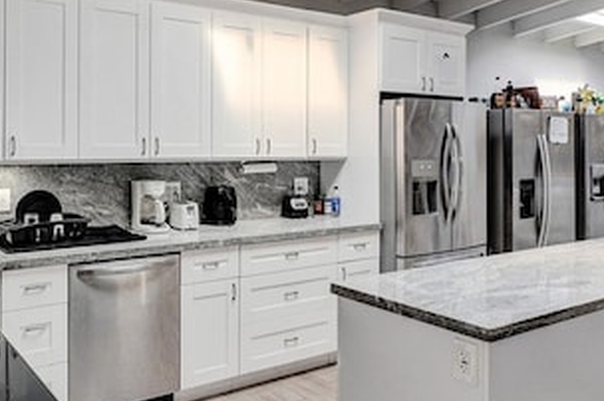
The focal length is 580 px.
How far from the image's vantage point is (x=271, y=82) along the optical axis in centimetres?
380

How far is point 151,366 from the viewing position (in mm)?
3109

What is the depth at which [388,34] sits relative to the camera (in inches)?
160

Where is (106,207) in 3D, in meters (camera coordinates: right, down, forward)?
(-1.21, 0.04, 3.45)

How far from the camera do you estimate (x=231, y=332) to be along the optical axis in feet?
11.2

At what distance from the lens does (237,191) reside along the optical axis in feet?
13.4

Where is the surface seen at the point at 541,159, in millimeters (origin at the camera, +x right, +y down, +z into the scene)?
(1927, -362, 4961)

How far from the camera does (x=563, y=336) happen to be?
203 centimetres

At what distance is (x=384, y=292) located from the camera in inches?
83.3

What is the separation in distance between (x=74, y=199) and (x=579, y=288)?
2.60m

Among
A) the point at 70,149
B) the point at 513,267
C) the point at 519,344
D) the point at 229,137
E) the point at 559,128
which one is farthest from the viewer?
the point at 559,128

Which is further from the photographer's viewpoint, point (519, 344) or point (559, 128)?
point (559, 128)

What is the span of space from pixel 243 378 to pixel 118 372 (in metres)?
0.81

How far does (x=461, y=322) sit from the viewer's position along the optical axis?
1.82m

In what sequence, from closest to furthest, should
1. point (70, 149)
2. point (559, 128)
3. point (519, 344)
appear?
1. point (519, 344)
2. point (70, 149)
3. point (559, 128)

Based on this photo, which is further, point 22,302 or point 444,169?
point 444,169

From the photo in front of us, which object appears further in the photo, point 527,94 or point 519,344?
point 527,94

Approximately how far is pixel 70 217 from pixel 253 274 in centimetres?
110

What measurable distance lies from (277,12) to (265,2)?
28cm

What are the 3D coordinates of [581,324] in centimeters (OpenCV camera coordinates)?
(91, 40, 210)

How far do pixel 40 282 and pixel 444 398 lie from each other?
186 centimetres

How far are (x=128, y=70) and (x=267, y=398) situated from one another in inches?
80.0

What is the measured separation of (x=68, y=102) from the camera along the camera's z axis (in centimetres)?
297
